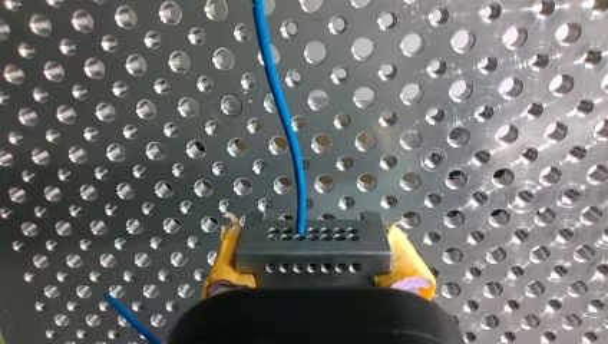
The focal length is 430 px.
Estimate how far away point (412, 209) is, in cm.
20.6
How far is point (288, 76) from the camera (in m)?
0.190
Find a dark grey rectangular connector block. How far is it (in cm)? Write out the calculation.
Position in the image: (331, 257)
Edge pixels: (237, 251), (388, 248)
Size in the image = √((388 − 237)² + (251 − 248)²) = 151 px
True size ≈ 4.0 cm
Distance = focal length × true size / size in the image = 430 × 4.0 / 151 = 11.4 cm
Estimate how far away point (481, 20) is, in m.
0.173
